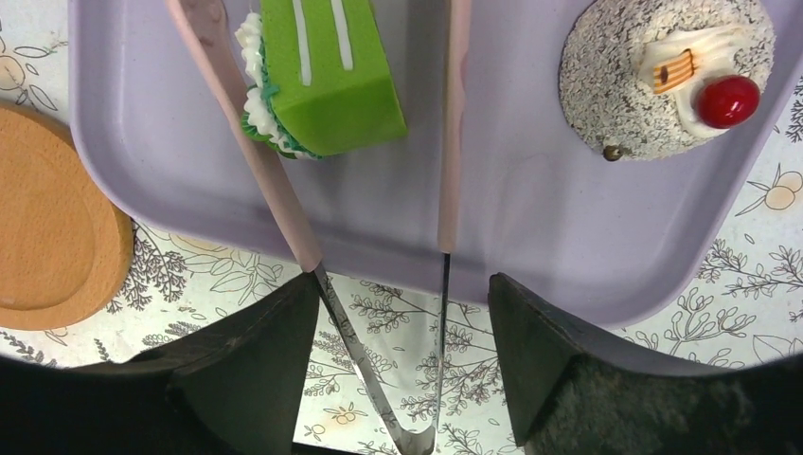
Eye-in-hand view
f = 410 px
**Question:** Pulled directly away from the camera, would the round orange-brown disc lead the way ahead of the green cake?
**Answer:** yes

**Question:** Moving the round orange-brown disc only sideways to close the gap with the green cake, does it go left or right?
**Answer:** right

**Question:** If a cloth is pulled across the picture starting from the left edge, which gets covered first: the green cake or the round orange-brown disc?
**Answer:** the round orange-brown disc

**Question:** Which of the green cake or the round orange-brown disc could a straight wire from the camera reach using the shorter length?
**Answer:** the green cake

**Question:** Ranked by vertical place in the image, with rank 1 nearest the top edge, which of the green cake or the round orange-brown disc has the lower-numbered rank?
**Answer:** the green cake

